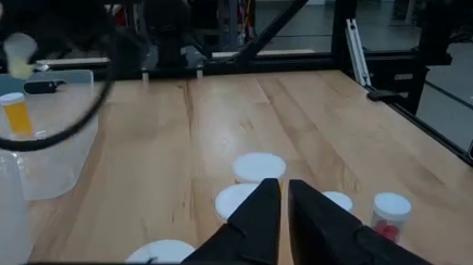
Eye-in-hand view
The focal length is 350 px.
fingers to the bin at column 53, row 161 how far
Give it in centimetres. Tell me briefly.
roughly 40 cm
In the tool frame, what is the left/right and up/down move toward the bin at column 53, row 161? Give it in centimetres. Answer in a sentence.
It's 25 cm to the left and 11 cm down in the gripper's frame.
